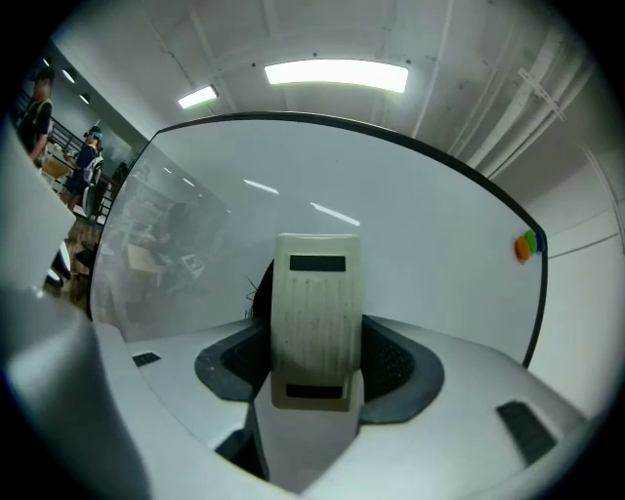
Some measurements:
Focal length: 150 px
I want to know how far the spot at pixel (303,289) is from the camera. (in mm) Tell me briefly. Close to 80 mm.
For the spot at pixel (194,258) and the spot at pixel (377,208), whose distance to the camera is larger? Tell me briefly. Probably the spot at pixel (194,258).
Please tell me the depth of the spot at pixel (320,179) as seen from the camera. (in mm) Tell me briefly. Around 142 mm.
